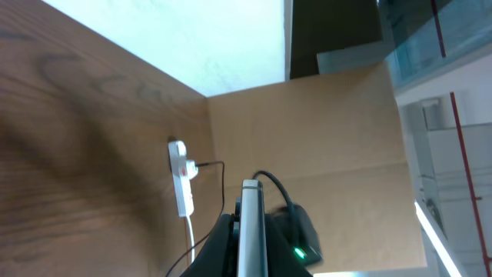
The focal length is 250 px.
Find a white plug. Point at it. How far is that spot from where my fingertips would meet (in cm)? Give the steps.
Where the fingertips would meet: at (245, 227), depth ~ 9.5 cm
White plug: at (183, 166), depth ~ 65.6 cm
Forward = object depth - fingertip depth = 65.6 - 9.5 = 56.1 cm
Right of the fingertips ~ -16.8 cm
Down from the fingertips ~ 3.9 cm
Distance = sqrt(forward**2 + right**2 + down**2) = sqrt(56.1**2 + (-16.8)**2 + 3.9**2) = 58.7 cm
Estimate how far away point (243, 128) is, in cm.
108.4
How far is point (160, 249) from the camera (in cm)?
55.8
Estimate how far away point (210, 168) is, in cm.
101.1
